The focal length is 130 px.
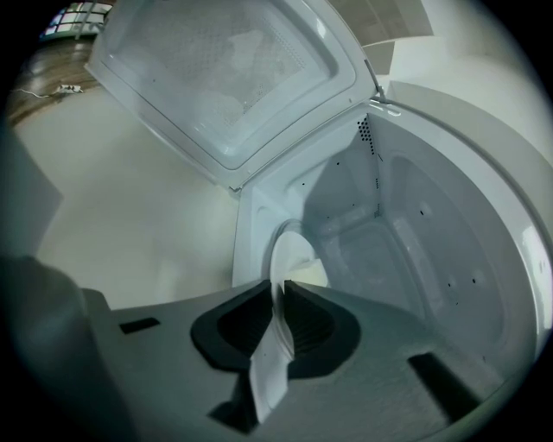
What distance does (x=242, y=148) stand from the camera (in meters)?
0.15

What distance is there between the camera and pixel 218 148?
0.15 m

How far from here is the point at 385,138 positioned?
112 millimetres

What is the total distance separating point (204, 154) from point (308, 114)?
13.9cm

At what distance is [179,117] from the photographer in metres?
0.11

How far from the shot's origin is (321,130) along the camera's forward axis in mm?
136

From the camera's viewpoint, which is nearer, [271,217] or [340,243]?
[271,217]

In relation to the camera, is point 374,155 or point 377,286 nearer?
point 374,155

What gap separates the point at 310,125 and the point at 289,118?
2.6cm

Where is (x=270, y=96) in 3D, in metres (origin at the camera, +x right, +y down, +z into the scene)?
(-0.009, -0.132, 0.111)

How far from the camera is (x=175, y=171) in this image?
137 mm

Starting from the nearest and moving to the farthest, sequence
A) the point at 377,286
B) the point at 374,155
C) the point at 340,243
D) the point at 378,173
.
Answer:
the point at 374,155
the point at 378,173
the point at 377,286
the point at 340,243

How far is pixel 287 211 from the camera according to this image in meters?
0.22

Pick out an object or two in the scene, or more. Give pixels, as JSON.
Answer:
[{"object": "thin white plate", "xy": [289, 251]}, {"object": "open white microwave", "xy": [423, 234]}]

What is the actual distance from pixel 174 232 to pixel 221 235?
5.8 centimetres

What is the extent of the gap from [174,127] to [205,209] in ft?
0.38

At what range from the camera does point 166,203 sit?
0.12m

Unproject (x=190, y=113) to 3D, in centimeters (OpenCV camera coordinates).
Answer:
(-10.4, -12.4, 11.3)
